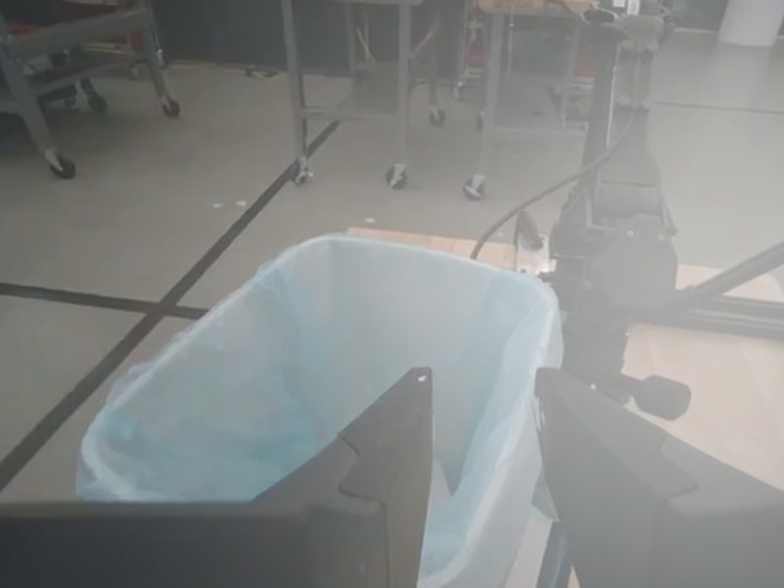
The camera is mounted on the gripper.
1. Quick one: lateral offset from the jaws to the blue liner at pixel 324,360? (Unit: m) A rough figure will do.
left: 0.09
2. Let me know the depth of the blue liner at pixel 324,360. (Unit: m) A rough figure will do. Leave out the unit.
0.37
